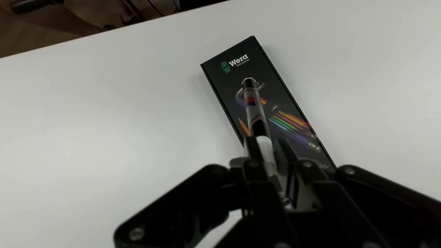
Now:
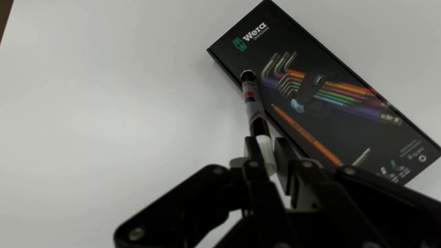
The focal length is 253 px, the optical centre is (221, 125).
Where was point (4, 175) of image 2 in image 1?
[23, 231]
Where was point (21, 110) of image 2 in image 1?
[24, 170]
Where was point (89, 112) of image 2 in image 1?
[92, 159]
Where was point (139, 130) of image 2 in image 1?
[141, 165]
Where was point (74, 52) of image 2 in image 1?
[63, 109]
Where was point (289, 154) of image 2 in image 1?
on the gripper
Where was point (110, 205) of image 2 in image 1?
hidden
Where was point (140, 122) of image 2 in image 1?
[140, 158]
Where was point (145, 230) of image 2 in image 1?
on the gripper
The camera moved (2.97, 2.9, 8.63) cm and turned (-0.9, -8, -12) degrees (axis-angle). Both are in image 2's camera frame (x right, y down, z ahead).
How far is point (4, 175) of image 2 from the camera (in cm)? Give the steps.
Match in image 1: (23, 231)
Lens distortion: small
Without the rotation = (23, 231) rotated by (0.9, 8, 12) degrees = (60, 181)
Disparity in x = 60 - 4 = 56 px
Pixels from centre = 60 - 221 = -161 px
Depth = (focal length * move right - pixels from centre * move ahead) / disparity = (253 * 2.97 - (-161) * 8.63) / 56 = (751.41 - (-1389.43)) / 56 = 2140.84 / 56 = 38.2 cm
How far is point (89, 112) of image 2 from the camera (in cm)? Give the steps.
Match in image 1: (92, 159)
Lens distortion: small
Without the rotation = (92, 159) rotated by (0.9, 8, 12) degrees = (130, 131)
Disparity in x = 130 - 89 = 41 px
Pixels from centre = 130 - 221 = -91 px
Depth = (focal length * move right - pixels from centre * move ahead) / disparity = (253 * 2.97 - (-91) * 8.63) / 41 = (751.41 - (-785.33)) / 41 = 1536.74 / 41 = 37.5 cm
